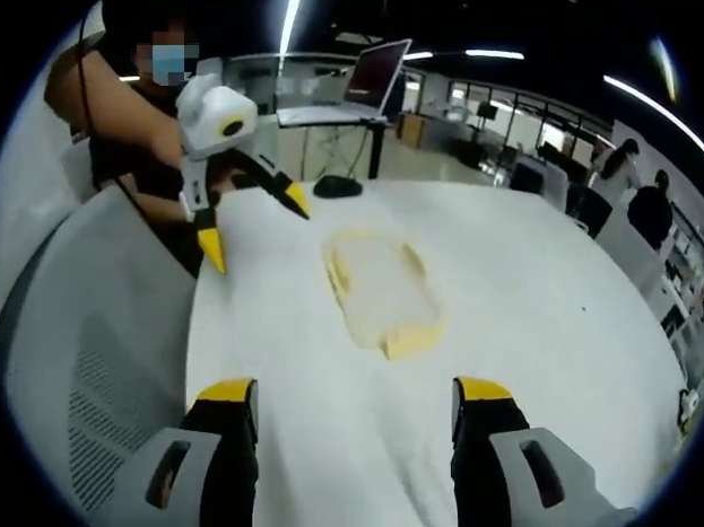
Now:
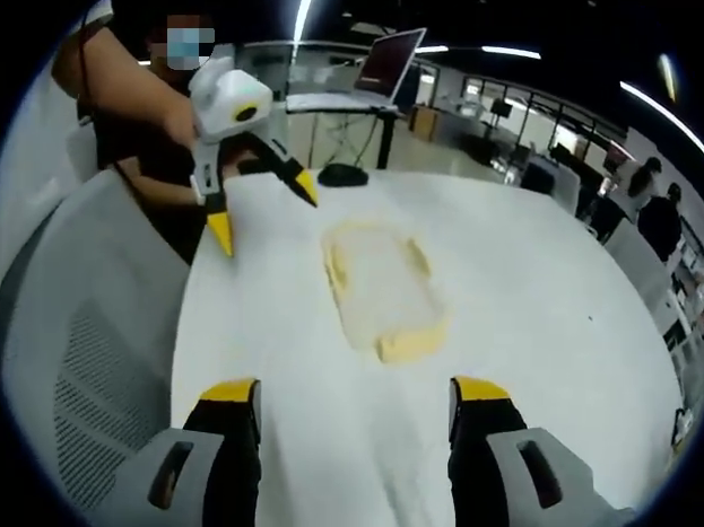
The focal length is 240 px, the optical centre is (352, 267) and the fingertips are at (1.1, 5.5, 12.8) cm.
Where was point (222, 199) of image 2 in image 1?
[211, 214]
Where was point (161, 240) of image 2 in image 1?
[167, 254]
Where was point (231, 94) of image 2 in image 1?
[216, 109]
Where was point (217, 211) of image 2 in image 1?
[207, 227]
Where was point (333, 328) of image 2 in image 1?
[338, 330]
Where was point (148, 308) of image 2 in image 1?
[157, 320]
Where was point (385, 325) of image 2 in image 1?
[387, 325]
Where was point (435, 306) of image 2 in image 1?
[433, 306]
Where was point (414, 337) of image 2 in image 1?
[415, 336]
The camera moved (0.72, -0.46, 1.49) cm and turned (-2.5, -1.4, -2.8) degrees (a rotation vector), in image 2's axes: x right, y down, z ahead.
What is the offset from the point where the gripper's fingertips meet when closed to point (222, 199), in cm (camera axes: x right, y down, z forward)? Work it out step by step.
Match in image 1: (211, 214)
Lens distortion: too large to triangulate
Depth: about 21.5 cm
Right of the camera: about -13.6 cm
Down from the camera: about -7.1 cm
From the fingertips = (right, down, depth) - fingertips = (-13.6, -7.1, 21.5) - (1.1, 5.5, 12.8) = (-14.7, -12.6, 8.7) cm
Between the fingers? no
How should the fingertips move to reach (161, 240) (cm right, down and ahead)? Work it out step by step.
Match in image 1: (167, 254)
Lens distortion: too large to triangulate
Depth: about 21.6 cm
Right of the camera: about -22.8 cm
Down from the camera: about -3.2 cm
From the fingertips = (right, down, depth) - fingertips = (-22.8, -3.2, 21.6) - (1.1, 5.5, 12.8) = (-23.9, -8.7, 8.8) cm
Between the fingers? no
